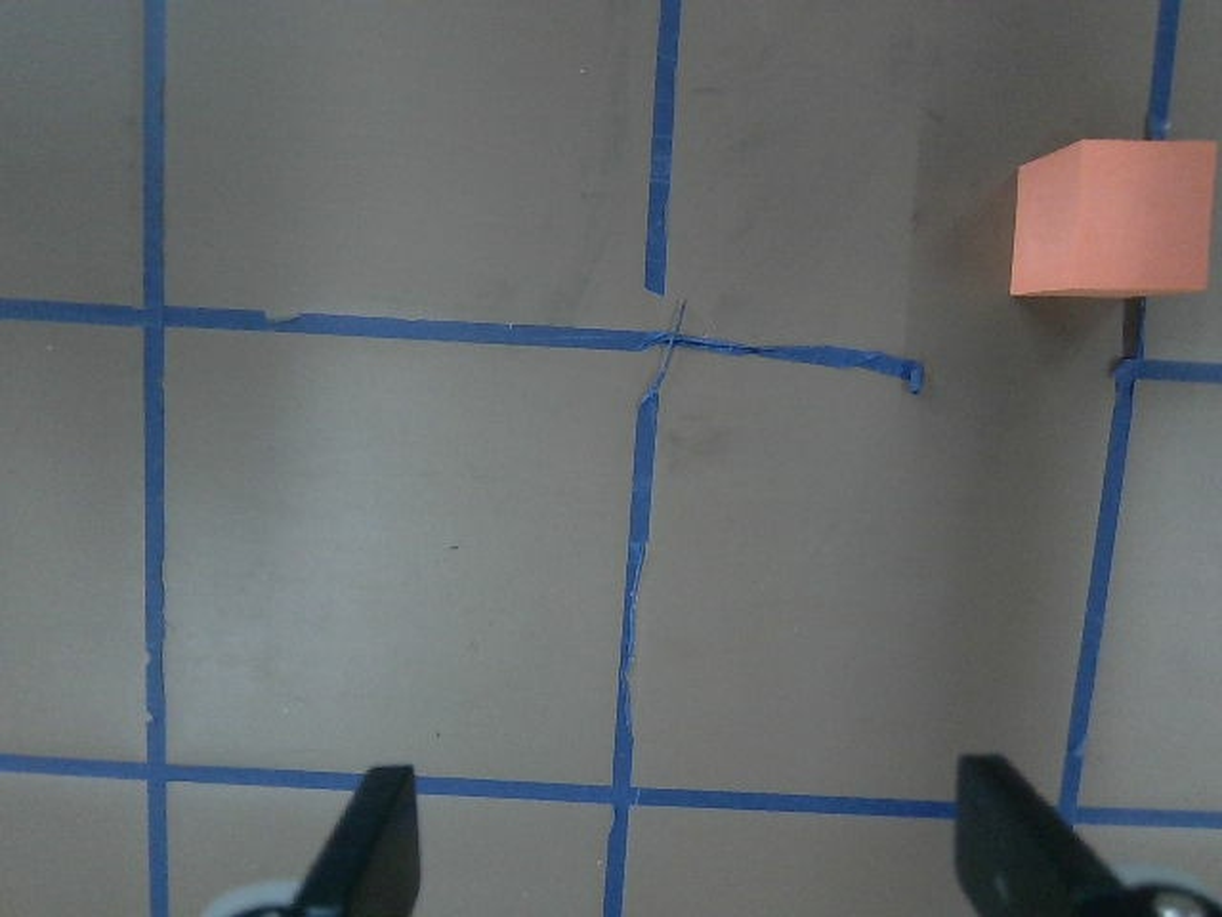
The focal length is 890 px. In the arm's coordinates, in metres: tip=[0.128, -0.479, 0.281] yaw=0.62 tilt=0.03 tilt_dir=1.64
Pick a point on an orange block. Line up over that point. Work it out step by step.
Orange block: pixel (1114, 218)
Where the gripper would land: (634, 531)
Offset right in the picture ≈ 0.202 m
Offset up in the picture ≈ 0.138 m
Picture right, in the arm's axes = (cos(yaw), sin(yaw)) = (cos(0.62), sin(0.62)) = (0.814, 0.581)
Picture up, in the arm's axes = (-sin(yaw), cos(yaw)) = (-0.581, 0.814)
Move = offset right × picture right + offset up × picture up = 0.202 × (0.814, 0.581) + 0.138 × (-0.581, 0.814) = (0.084, 0.230) m
Target = tip + move = (0.128, -0.479) + (0.084, 0.230) = (0.212, -0.249) m
Length of the move = √(0.084² + 0.230²) = 0.245 m
Already lined up (within 0.02 m)? 0.245 ≥ 0.02, so no
